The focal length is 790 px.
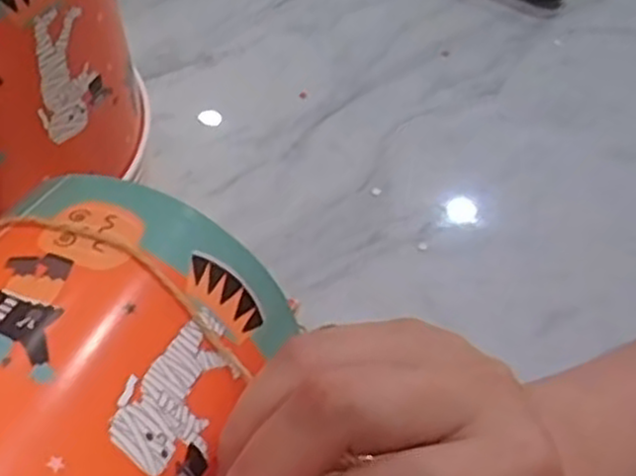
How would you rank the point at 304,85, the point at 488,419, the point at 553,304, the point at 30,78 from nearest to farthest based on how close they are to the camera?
the point at 488,419
the point at 30,78
the point at 553,304
the point at 304,85

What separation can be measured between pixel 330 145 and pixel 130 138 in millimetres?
142

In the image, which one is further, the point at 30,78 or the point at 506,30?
the point at 506,30

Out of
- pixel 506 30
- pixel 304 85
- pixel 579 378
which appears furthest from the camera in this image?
pixel 506 30

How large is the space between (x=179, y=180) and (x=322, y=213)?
8.3cm

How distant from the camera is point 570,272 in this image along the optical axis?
1.432ft

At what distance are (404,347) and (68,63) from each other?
169 mm

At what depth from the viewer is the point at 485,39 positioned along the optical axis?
0.535 m

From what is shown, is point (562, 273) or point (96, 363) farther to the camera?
point (562, 273)

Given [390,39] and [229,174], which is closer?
[229,174]

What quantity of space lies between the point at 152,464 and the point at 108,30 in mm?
186

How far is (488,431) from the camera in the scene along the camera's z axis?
19.7cm

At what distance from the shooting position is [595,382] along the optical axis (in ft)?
1.012

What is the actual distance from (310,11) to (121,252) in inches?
13.42

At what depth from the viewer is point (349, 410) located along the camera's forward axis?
0.185 m

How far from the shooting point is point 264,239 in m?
0.416

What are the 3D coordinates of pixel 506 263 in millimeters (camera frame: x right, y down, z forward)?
(99, 14, 433)

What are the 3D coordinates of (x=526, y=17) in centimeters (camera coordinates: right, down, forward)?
(13.9, -14.9, 55.8)

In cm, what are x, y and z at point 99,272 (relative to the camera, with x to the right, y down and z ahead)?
(-6.6, 1.0, 23.2)

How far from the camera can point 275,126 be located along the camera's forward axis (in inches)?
18.47

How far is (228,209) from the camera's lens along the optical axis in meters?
0.426

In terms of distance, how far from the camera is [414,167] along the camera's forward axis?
1.505 feet

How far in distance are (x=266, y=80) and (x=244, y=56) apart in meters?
0.025
